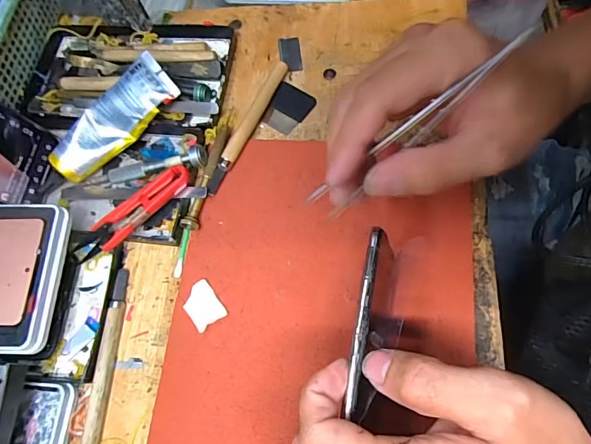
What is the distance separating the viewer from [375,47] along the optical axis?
14.37 inches

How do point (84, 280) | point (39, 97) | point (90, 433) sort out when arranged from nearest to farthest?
point (90, 433)
point (84, 280)
point (39, 97)

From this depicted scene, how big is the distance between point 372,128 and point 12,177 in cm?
28.1

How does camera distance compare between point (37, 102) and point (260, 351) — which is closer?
point (260, 351)

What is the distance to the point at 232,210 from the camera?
0.325 m

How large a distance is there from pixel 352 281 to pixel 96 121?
0.767 ft

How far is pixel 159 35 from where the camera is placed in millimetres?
391

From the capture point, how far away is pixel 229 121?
1.166ft

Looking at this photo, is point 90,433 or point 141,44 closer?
point 90,433

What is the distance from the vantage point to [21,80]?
1.204 feet

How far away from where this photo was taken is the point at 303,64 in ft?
1.218

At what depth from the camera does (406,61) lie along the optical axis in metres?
0.192

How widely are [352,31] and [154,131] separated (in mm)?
192

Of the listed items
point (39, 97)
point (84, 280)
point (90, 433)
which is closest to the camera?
point (90, 433)

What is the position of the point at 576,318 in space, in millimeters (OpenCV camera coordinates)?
(173, 60, 262)

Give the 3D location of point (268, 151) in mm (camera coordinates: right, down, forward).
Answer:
(-21, -57, 340)

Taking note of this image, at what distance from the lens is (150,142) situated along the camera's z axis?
1.169 ft

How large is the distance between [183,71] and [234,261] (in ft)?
0.578

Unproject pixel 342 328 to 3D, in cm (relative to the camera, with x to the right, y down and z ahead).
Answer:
(3.1, 7.2, 28.5)

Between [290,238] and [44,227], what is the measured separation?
169 mm

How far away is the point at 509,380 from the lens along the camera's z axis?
6.74 inches

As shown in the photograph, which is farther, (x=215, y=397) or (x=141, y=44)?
(x=141, y=44)

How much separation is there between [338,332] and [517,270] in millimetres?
243
